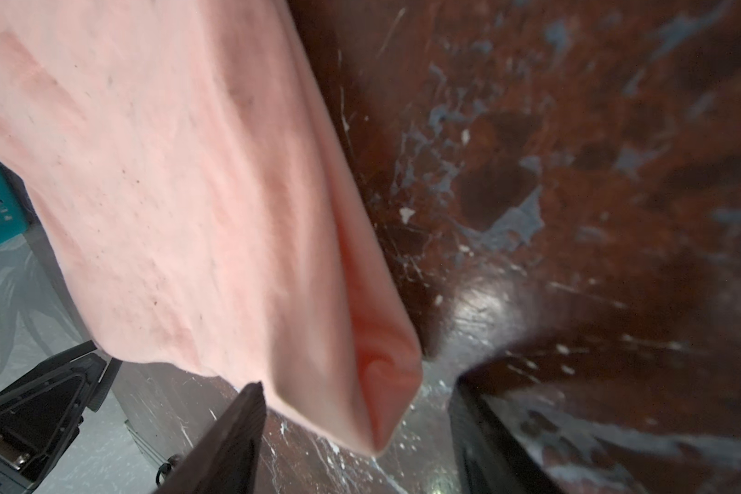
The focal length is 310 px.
lateral offset of the cloth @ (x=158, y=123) from the gripper fingers?
(A) right 6.0 cm
(B) left 6.0 cm
B
How far forward along the tool axis does the cloth sit relative to the gripper's fingertips?
(A) 6.5 cm
(B) 4.0 cm
B
